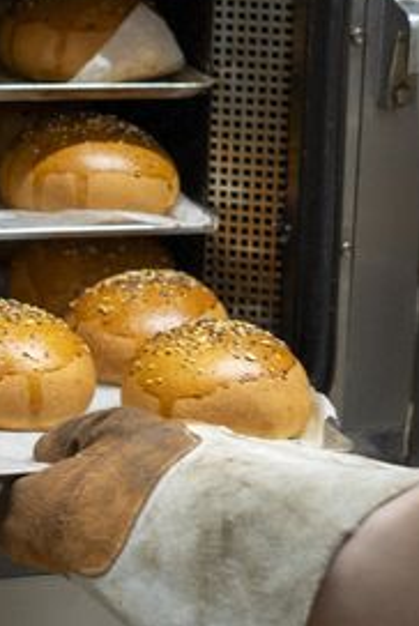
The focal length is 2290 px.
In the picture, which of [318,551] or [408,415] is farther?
[408,415]

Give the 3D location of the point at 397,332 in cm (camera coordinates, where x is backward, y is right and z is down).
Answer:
(-253, 21, 2)

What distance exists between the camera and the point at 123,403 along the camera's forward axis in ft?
8.07

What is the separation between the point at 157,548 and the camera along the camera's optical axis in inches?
77.5

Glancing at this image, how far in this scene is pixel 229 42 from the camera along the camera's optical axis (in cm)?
257

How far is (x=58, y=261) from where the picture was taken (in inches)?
107

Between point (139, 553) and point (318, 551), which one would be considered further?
point (139, 553)

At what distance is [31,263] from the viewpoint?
2.74 meters

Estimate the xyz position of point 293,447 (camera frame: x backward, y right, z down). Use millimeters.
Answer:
(-2034, 75, 120)

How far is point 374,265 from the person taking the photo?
2.51 metres

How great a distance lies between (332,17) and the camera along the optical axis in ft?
8.07

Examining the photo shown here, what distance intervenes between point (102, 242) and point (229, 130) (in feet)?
0.75

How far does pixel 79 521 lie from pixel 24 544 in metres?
0.13

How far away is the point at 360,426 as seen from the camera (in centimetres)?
255

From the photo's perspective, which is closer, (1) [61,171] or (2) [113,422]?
(2) [113,422]

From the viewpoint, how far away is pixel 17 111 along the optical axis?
281 centimetres

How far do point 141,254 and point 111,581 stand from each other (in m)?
0.78

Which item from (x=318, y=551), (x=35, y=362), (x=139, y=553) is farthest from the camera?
(x=35, y=362)

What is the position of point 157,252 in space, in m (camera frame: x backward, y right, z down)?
(-2.74, -0.06, -0.07)

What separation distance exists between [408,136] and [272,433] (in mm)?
357

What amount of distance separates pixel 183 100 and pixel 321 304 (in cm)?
36

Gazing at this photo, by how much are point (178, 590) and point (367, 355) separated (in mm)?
643

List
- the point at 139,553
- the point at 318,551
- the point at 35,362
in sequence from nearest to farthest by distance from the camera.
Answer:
the point at 318,551 < the point at 139,553 < the point at 35,362
